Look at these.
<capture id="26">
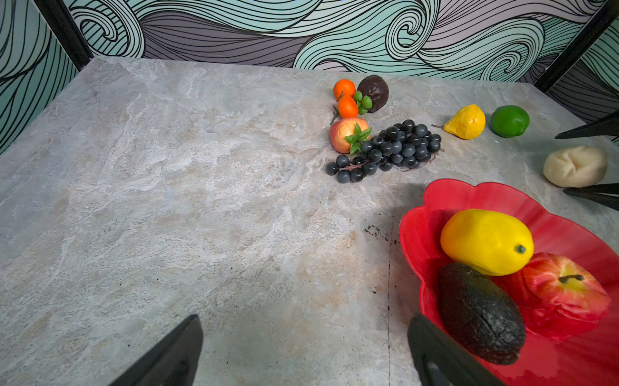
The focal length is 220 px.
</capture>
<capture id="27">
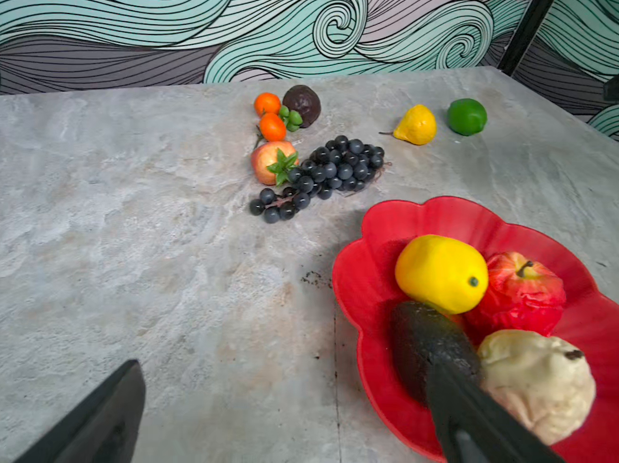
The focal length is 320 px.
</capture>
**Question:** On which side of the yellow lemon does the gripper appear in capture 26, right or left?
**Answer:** Left.

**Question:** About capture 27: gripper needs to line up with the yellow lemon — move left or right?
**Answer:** Right.

